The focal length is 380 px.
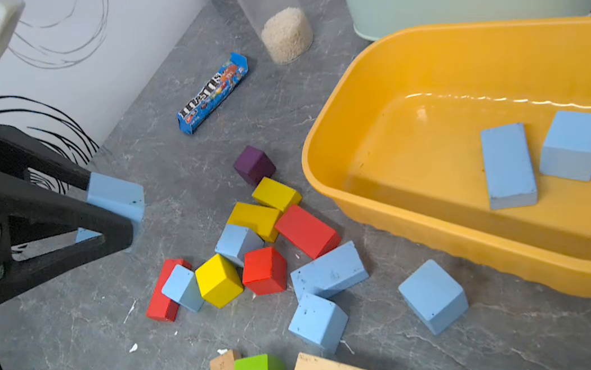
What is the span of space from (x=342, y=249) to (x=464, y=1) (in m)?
0.219

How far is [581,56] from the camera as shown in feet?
0.912

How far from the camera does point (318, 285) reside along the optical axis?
0.995ft

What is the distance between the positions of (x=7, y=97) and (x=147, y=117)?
9.12 inches

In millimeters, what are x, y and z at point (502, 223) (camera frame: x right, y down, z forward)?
(148, 27, 278)

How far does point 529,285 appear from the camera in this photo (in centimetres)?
25.1

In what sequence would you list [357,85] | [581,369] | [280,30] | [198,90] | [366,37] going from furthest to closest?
[198,90] → [280,30] → [366,37] → [357,85] → [581,369]

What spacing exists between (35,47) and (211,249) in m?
0.501

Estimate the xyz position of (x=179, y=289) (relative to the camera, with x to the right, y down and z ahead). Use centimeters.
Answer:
(-11.2, 9.4, 35.0)

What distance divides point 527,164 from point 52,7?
72.9 cm

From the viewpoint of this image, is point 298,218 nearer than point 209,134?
Yes

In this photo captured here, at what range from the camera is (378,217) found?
0.281 m

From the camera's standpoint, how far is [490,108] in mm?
334

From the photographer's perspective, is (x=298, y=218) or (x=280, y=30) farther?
(x=280, y=30)

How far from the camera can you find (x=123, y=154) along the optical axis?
0.608m

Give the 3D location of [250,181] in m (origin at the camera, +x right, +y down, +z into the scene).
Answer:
(-0.050, -0.002, 0.414)

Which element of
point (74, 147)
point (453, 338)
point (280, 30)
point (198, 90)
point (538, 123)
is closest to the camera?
point (453, 338)

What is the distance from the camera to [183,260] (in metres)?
0.394

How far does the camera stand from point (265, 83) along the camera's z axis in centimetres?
52.4

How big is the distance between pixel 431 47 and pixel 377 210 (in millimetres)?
160

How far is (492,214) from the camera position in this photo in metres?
0.285

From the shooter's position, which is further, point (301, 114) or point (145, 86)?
point (145, 86)

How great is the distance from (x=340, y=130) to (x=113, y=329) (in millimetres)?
318
